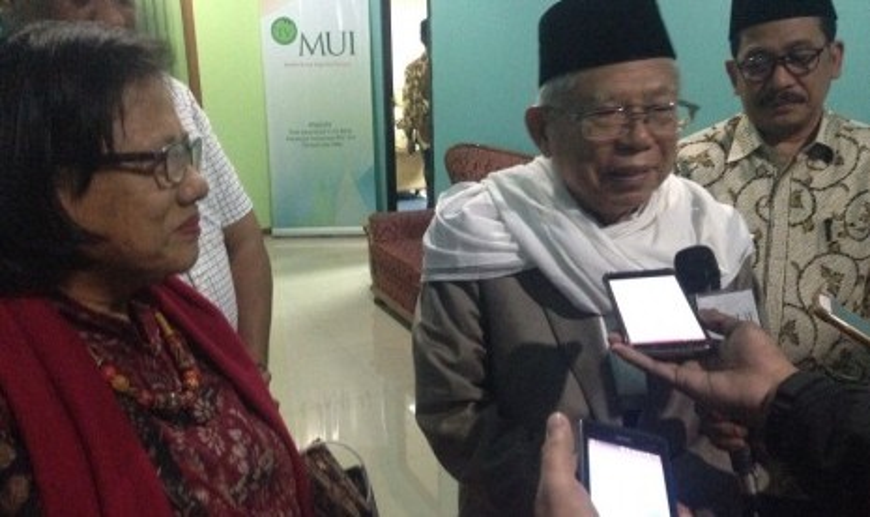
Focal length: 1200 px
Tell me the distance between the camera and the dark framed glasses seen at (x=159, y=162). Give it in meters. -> 1.10
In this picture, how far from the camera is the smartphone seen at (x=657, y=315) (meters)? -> 1.15
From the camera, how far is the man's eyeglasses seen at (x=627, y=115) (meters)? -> 1.25
